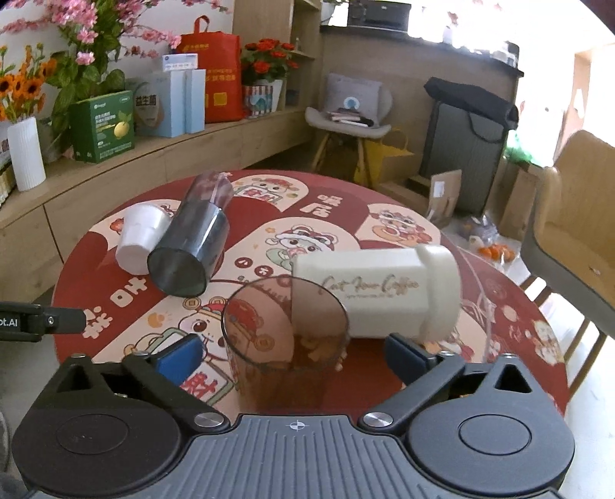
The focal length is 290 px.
Say the depth of the round tabletop at (499, 307). Report lengths in centimetres. A rough figure will do.
=> 39 centimetres
I want to know how far the surface at (291, 222) is from the camera. Report lengths in centimetres. A rough figure will do.
=> 42 centimetres
Checking: how far is the surface at (248, 260) from my camera right now? Report lengths in centimetres. A rough figure will do.
=> 33 centimetres
For this image, determine the depth of the surface at (395, 170). Report lengths in centimetres. A rough figure will do.
=> 137 centimetres
Figure out the depth difference between the surface at (143, 111) and the closer surface at (297, 177)
Report lengths in centimetres. A rough figure will do.
=> 21 centimetres
need distance the round tabletop at (499, 307) to the surface at (291, 222)
Report lengths in centimetres. A rough figure will do.
=> 37 centimetres
